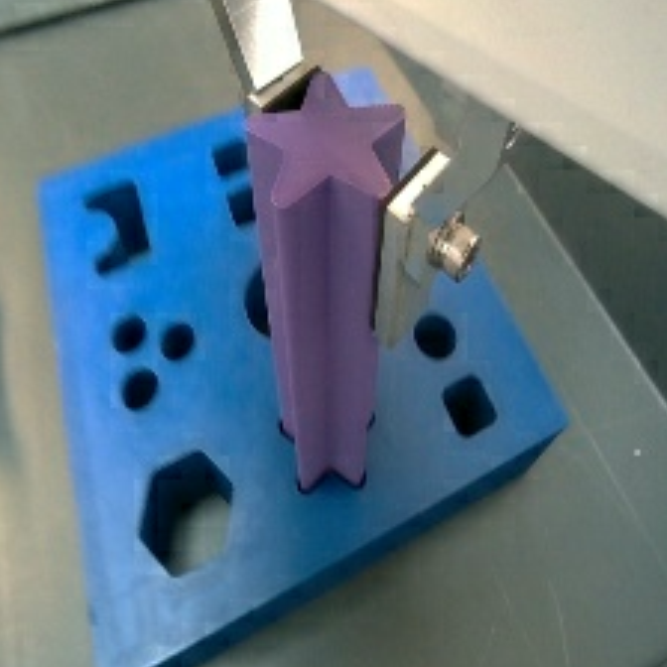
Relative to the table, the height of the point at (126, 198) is four centimetres.
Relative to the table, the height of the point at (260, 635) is zero centimetres.
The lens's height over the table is twenty-five centimetres.
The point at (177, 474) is four centimetres above the table.
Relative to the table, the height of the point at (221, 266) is five centimetres.
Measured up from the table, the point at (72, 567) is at zero centimetres.
